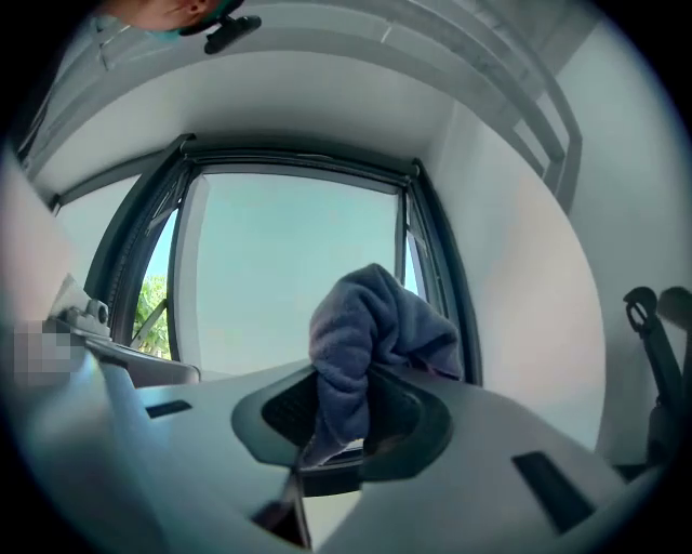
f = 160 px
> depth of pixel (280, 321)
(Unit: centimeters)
49.9
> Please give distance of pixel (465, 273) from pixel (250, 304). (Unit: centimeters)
63.1
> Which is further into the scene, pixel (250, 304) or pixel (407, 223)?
pixel (407, 223)
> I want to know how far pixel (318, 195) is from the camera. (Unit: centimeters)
54.7
